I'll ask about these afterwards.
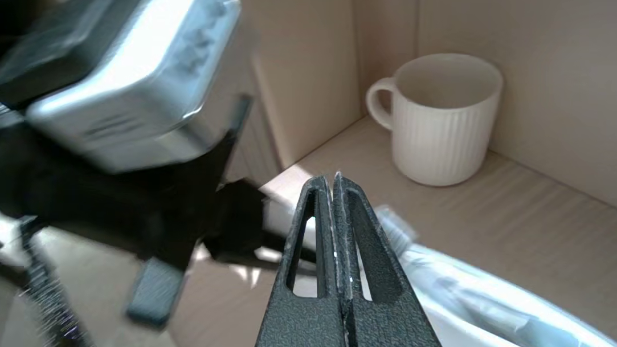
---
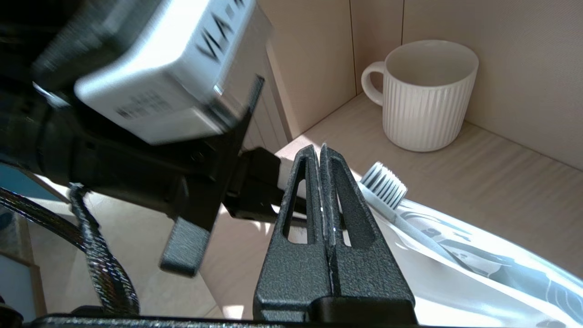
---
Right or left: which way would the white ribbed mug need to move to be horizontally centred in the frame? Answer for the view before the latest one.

left

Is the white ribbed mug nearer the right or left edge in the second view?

right

